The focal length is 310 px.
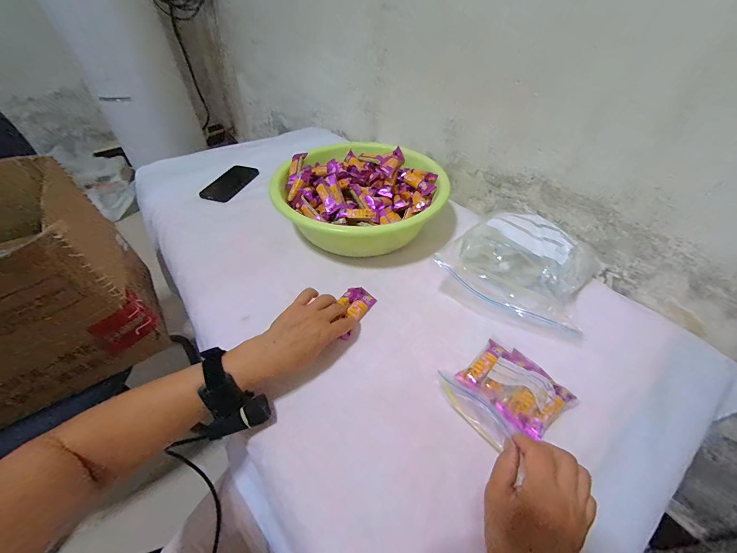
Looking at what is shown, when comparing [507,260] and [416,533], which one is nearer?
[416,533]

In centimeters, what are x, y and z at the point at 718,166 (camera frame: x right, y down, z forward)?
(45.0, -14.1, 40.4)

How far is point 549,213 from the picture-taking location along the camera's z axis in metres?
0.603

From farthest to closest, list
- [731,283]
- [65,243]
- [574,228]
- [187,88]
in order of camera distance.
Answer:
[187,88]
[574,228]
[731,283]
[65,243]

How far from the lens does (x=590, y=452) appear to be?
0.370 metres

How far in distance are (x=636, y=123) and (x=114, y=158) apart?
2269 mm

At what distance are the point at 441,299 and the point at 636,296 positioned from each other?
333 mm

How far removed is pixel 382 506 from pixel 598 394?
1.018ft

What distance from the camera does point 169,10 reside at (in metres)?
1.422

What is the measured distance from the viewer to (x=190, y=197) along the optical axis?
73.7 centimetres

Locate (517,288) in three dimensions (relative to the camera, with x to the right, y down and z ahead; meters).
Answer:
(0.252, 0.021, 0.532)

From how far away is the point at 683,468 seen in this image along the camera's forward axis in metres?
0.375

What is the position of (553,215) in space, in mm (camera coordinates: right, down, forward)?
(352, -116, 599)

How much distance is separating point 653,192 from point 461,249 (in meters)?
0.283

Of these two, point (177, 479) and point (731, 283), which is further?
point (177, 479)

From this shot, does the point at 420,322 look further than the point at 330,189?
No

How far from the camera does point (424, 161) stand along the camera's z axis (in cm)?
69.0

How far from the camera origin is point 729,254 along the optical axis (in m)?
0.423

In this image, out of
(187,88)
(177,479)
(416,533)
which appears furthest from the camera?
(187,88)

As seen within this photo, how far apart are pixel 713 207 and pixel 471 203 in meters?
0.393

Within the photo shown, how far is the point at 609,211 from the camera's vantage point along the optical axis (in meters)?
0.524

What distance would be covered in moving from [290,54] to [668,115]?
138.6cm

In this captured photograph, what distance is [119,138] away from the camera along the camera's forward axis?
170.3cm
